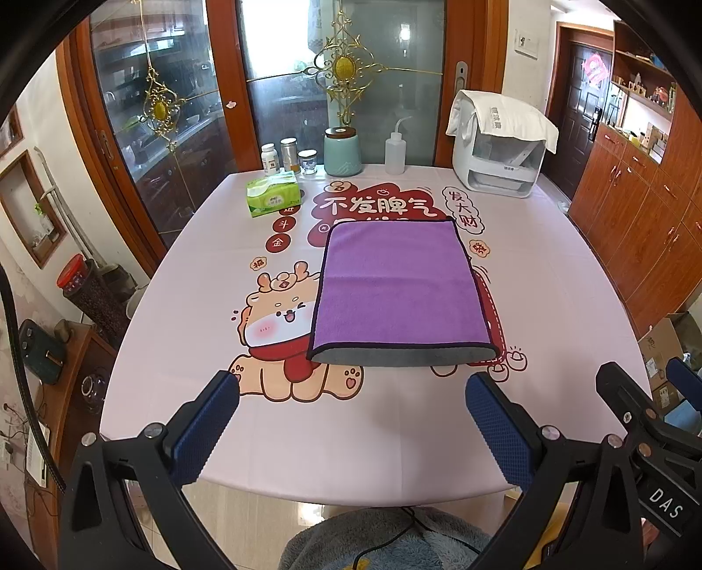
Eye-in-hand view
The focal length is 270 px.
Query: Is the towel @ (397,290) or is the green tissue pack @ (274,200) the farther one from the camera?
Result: the green tissue pack
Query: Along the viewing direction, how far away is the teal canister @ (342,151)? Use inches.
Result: about 26.6in
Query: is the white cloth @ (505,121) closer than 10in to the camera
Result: no
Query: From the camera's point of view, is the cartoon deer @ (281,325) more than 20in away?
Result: no
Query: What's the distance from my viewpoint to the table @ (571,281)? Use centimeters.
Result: about 46.8cm
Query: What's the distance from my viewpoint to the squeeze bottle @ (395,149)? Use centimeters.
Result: about 68.8cm
